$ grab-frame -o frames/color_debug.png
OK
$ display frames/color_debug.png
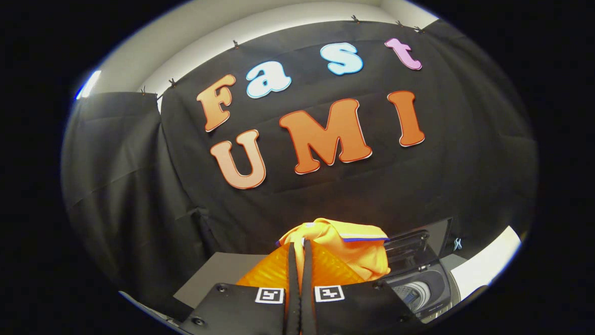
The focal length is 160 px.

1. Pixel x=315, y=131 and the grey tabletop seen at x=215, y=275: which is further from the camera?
Comparing how far pixel x=315, y=131 and the grey tabletop seen at x=215, y=275 are from the camera, the farther is pixel x=315, y=131.
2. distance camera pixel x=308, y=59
Pixel x=308, y=59 sits 0.646 metres from the camera.
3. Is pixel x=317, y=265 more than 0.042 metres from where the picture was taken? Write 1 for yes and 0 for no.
1
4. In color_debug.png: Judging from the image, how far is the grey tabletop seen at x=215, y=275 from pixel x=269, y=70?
The real-world distance between the grey tabletop seen at x=215, y=275 and pixel x=269, y=70 is approximately 1.048 metres.
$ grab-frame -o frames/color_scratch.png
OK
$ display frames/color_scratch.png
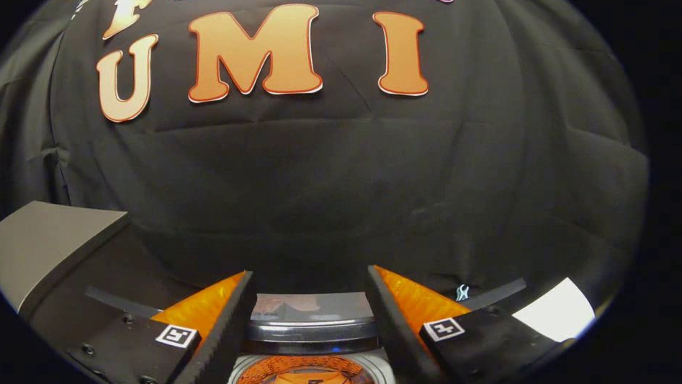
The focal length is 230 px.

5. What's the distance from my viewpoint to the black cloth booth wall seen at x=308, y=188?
The distance from the camera to the black cloth booth wall seen at x=308, y=188 is 0.678 metres.
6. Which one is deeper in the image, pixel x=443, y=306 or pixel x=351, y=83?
Between pixel x=351, y=83 and pixel x=443, y=306, the one lying at greater depth is pixel x=351, y=83.
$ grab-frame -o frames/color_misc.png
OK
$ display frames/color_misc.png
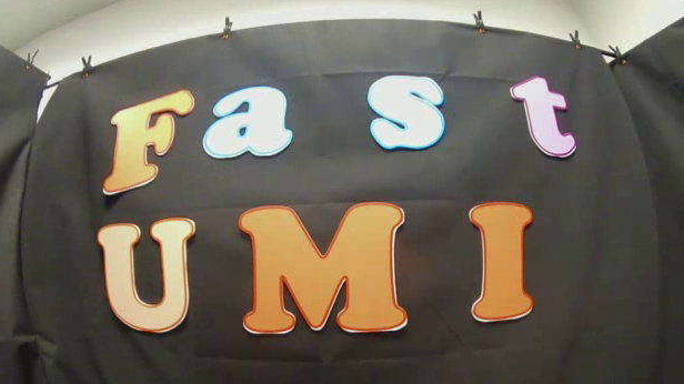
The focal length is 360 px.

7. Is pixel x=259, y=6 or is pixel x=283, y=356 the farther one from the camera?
Of pixel x=259, y=6 and pixel x=283, y=356, the one with the larger depth is pixel x=259, y=6.
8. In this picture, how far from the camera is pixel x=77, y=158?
From where the picture was taken, pixel x=77, y=158 is about 0.882 metres away.
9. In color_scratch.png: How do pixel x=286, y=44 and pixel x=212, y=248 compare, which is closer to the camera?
Of pixel x=286, y=44 and pixel x=212, y=248, the one in front from the camera's view is pixel x=286, y=44.
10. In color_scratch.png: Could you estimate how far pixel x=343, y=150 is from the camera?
Pixel x=343, y=150 sits 0.652 metres from the camera.
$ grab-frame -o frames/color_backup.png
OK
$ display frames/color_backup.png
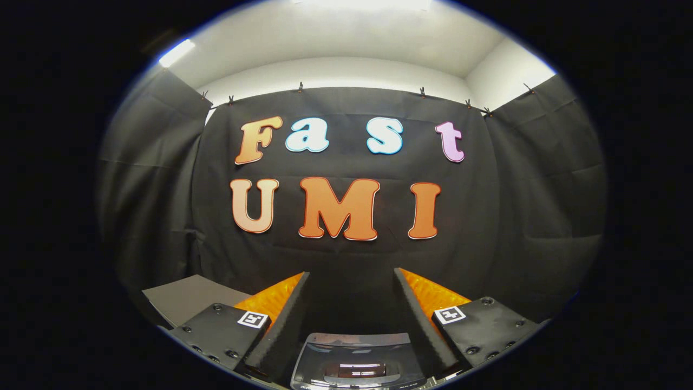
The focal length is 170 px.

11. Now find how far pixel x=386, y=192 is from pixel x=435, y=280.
The direct distance between pixel x=435, y=280 and pixel x=386, y=192 works out to 0.647 metres.
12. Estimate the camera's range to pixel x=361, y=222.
The z-distance from the camera to pixel x=361, y=222 is 0.816 metres.
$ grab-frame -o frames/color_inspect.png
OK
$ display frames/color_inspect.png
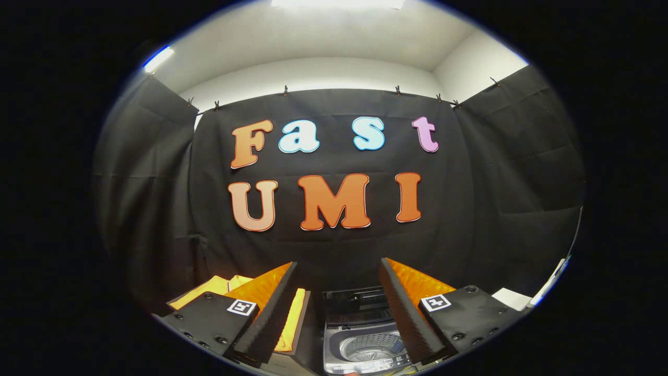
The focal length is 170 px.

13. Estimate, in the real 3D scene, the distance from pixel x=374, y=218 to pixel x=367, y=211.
The straight-line distance between pixel x=374, y=218 and pixel x=367, y=211 is 0.062 metres.
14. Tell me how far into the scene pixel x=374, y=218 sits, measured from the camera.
Pixel x=374, y=218 appears at a camera distance of 0.896 metres.
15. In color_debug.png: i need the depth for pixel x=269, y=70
The distance between the lens and pixel x=269, y=70 is 0.684 metres.
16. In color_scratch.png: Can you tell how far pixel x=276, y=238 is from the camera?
Looking through the camera, pixel x=276, y=238 is about 0.726 metres away.
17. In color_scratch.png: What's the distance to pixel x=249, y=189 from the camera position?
Relative to the camera, pixel x=249, y=189 sits at a depth of 0.644 metres.
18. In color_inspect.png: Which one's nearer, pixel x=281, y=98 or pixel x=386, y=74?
For pixel x=281, y=98 versus pixel x=386, y=74, closer to the camera is pixel x=281, y=98.
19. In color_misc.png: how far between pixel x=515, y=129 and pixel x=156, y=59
distance from pixel x=515, y=129 to pixel x=156, y=59 is roughly 1.144 metres
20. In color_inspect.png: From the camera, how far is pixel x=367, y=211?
Pixel x=367, y=211 is at a depth of 0.894 metres.
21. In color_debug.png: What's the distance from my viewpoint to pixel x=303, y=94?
The distance between the camera and pixel x=303, y=94 comes out to 0.690 metres.
